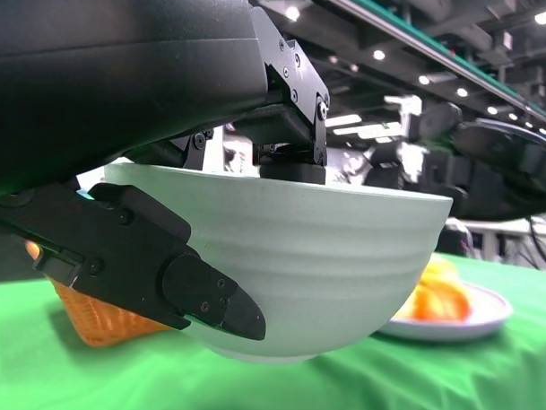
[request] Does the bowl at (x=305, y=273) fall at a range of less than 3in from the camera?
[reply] no
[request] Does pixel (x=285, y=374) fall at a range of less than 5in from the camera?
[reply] no
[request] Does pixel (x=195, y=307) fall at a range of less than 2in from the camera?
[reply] no
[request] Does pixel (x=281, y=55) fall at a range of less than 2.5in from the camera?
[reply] no
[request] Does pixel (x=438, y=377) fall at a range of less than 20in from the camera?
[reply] yes
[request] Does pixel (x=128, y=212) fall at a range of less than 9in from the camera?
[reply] yes
